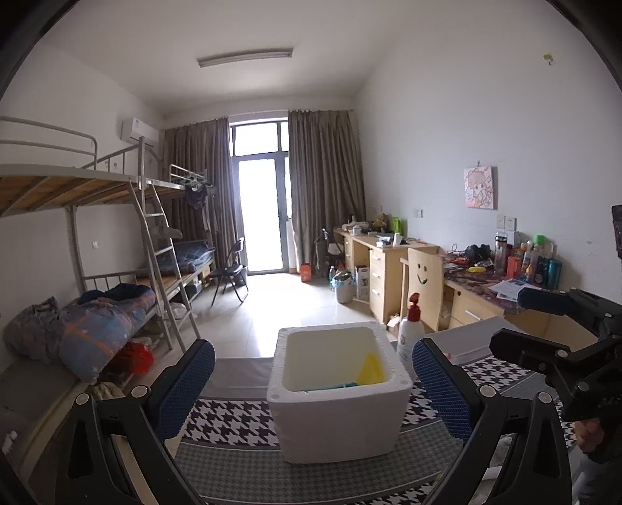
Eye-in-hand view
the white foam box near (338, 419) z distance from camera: 242 mm
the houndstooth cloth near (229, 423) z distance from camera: 354 mm
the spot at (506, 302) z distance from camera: 721 mm
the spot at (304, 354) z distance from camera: 384 mm
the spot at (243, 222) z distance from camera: 3722 mm
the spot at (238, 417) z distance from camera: 371 mm
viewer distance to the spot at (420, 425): 322 mm
